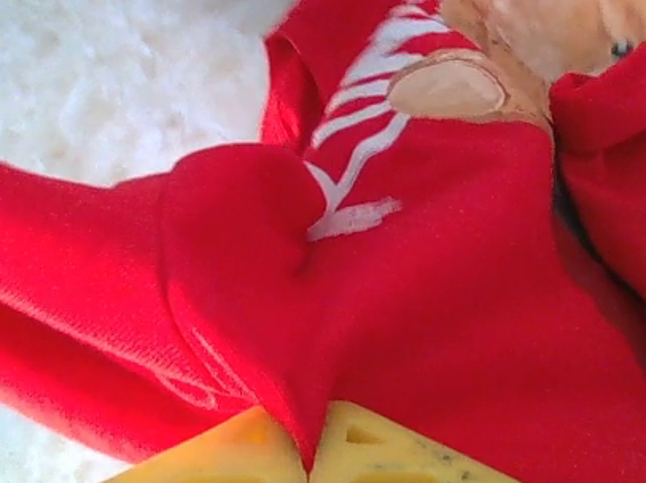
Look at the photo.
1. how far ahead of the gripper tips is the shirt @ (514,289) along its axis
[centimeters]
Around 6.6 cm forward.
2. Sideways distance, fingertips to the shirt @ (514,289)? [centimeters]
My estimate is 5.3 cm right.
